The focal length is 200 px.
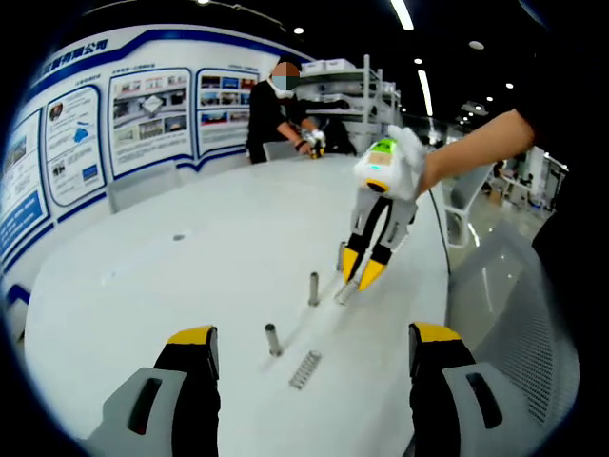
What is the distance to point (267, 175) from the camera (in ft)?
3.293

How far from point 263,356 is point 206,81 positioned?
2.562 meters

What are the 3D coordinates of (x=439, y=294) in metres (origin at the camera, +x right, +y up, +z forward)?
(0.232, -0.110, 0.297)

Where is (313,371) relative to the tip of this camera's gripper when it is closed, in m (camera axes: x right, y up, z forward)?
(0.001, -0.104, 0.082)

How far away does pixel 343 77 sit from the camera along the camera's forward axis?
78.31 inches

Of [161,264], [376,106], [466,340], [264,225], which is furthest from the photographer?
[376,106]

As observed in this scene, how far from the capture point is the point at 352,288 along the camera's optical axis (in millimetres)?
261

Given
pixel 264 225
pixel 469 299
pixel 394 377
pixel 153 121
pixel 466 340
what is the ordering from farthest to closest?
pixel 153 121
pixel 264 225
pixel 469 299
pixel 466 340
pixel 394 377

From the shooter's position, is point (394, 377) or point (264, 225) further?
point (264, 225)

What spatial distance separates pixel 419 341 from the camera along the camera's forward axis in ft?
0.260

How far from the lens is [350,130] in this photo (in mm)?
2277

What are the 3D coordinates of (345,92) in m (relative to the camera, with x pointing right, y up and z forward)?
(0.629, 2.457, 2.864)

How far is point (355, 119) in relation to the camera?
2.282 metres

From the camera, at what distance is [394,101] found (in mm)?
2570

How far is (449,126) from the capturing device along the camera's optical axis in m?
3.778

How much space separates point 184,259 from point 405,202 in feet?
1.398

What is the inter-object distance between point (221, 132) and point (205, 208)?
6.405 ft

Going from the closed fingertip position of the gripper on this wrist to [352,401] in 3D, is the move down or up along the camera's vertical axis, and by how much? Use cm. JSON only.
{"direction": "down", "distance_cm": 12.6}

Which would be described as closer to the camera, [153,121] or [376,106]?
[153,121]

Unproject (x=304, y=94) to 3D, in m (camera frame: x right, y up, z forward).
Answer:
(-0.084, 2.396, 2.890)

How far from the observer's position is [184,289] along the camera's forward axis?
0.981 ft

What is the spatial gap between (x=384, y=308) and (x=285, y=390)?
18.8 cm

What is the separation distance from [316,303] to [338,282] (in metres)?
0.064

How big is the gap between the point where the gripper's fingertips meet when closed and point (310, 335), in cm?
15.0

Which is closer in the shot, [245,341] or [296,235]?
[245,341]

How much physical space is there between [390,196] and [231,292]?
278mm

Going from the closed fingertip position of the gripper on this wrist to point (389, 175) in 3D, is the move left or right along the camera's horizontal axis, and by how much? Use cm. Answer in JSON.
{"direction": "right", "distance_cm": 7.5}
